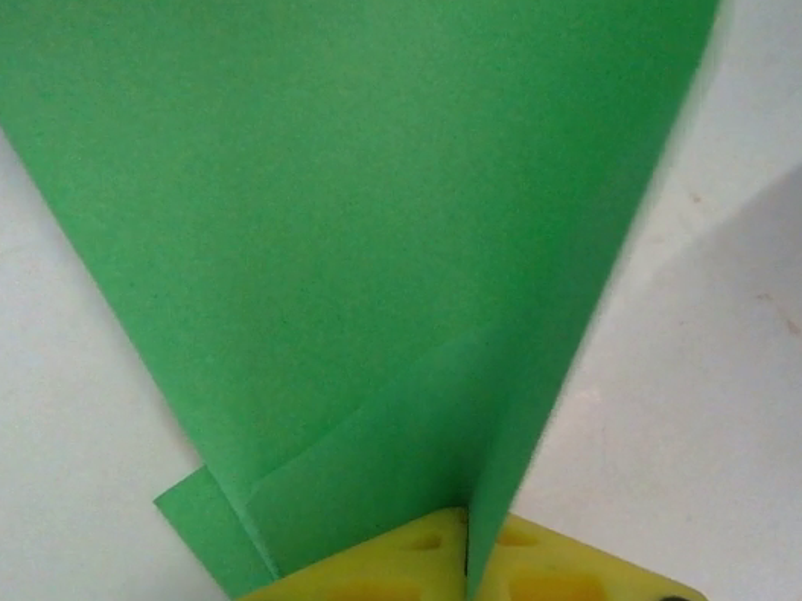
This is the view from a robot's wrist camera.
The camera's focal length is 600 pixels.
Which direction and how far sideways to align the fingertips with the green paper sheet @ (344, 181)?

left by 18 millimeters

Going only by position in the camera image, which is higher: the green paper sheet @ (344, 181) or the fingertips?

the green paper sheet @ (344, 181)

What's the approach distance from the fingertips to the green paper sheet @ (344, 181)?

16 millimeters

